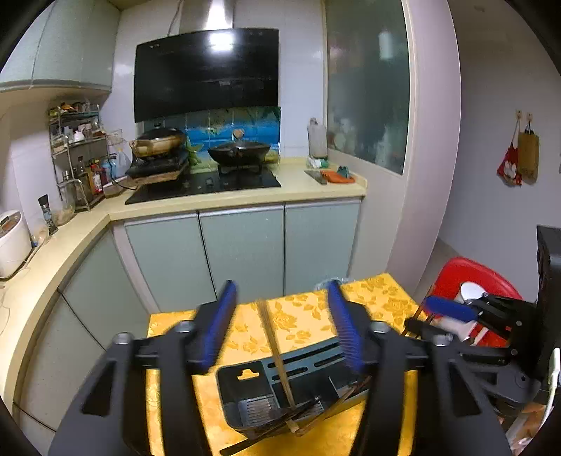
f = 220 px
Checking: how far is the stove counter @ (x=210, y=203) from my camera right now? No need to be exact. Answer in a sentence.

Seen from the camera, the stove counter @ (x=210, y=203) lies at a depth of 833 millimeters.

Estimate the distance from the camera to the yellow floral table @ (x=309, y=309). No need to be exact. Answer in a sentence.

As far as I can tell, the yellow floral table @ (x=309, y=309) is 482 millimeters from the camera.

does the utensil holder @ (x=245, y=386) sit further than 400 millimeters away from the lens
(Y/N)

N

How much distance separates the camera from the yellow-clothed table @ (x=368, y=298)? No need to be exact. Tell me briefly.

The depth of the yellow-clothed table @ (x=368, y=298) is 501 millimeters.

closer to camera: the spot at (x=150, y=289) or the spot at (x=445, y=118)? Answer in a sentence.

Between the spot at (x=150, y=289) and the spot at (x=445, y=118), the one closer to the camera is the spot at (x=445, y=118).

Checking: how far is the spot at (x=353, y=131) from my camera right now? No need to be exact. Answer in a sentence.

Along the camera's viewing axis, the spot at (x=353, y=131) is 991 millimeters out.

